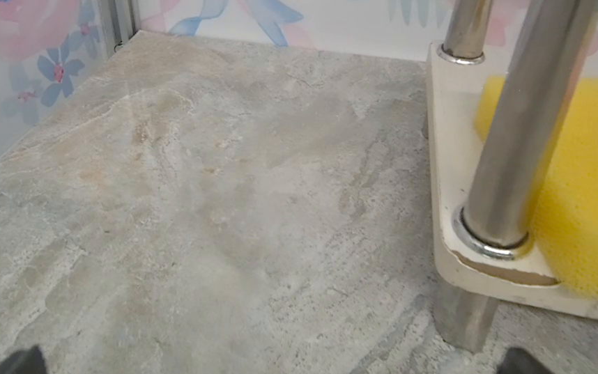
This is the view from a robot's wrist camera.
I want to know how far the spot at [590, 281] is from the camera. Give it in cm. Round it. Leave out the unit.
18

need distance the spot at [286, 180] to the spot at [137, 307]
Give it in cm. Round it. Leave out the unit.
12

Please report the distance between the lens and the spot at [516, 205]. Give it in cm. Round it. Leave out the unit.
18

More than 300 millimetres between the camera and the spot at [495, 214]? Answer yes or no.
No

